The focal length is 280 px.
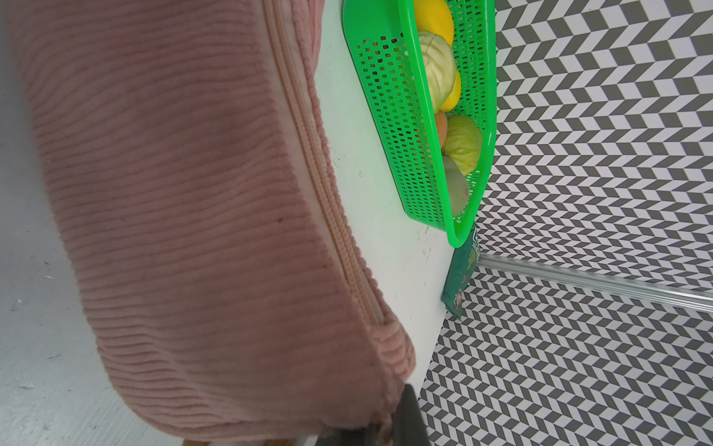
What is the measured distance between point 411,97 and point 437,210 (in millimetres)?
171

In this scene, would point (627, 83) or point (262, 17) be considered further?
point (627, 83)

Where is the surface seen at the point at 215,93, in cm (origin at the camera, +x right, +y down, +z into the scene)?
(-4.4, -3.8, 8.7)

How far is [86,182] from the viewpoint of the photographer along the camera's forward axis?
0.10 metres

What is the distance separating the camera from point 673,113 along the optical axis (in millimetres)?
441

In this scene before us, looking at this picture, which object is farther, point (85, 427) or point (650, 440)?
point (650, 440)

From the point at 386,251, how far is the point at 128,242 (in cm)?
39.3

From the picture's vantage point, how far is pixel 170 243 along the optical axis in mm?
90

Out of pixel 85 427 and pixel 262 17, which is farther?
pixel 85 427

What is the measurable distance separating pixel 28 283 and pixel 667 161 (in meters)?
0.81

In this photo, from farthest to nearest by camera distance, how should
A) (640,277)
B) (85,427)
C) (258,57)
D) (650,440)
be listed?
1. (640,277)
2. (650,440)
3. (85,427)
4. (258,57)

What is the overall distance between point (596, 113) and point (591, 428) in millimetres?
658

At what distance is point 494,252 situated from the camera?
0.93 m

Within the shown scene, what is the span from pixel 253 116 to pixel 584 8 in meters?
0.54

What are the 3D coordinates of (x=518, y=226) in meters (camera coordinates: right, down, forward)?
(0.466, 0.010, 0.802)

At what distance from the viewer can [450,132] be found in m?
0.45

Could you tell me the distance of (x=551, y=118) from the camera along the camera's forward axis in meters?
0.53

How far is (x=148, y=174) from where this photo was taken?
9.1cm

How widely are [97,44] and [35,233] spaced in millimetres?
111

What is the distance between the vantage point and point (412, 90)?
0.29 m

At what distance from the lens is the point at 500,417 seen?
0.71m

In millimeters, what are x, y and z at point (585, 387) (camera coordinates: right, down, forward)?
(563, 379, 681)

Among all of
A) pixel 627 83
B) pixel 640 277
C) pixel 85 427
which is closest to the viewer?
pixel 85 427
